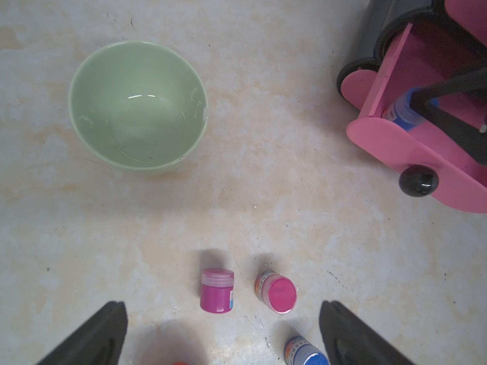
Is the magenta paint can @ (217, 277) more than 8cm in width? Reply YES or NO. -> NO
